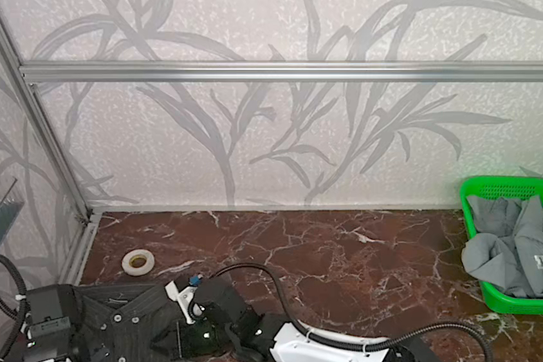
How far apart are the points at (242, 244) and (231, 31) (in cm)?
48.0
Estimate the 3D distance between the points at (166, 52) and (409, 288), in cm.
73.0
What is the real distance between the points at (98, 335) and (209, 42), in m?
0.605
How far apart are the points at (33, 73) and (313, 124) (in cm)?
59.9
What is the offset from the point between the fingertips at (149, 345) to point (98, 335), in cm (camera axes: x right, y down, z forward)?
-8.8, -2.0, -1.2
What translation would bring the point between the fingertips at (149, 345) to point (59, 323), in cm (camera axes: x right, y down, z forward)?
-5.2, -7.6, -23.2
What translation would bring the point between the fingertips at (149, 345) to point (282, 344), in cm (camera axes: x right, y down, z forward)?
24.6, -3.8, -17.9
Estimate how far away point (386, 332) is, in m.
1.018
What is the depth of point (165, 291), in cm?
85.3
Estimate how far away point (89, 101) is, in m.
1.047
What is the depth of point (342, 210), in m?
1.254
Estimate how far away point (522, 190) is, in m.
1.199
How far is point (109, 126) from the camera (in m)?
1.093
